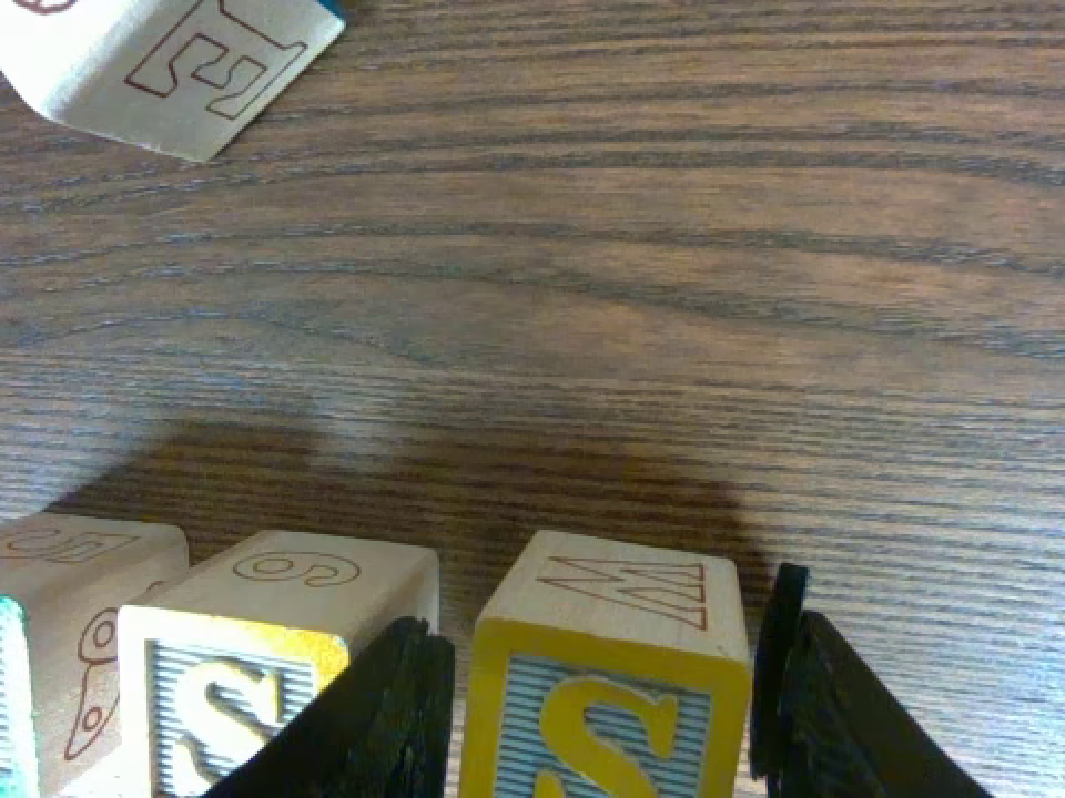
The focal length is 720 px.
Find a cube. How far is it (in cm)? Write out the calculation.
Pixel: (609, 663)
Endpoints: (471, 661), (749, 686)
Size in the image = sqrt((749 - 471)^2 + (686 - 661)^2) = 279 px
True size ≈ 3.1 cm
Distance from the camera = focal length * true size / size in the image = 720 * 3.1 / 279 = 8.0 cm
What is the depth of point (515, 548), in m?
0.110
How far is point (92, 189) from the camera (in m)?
0.116
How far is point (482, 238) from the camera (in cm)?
10.6
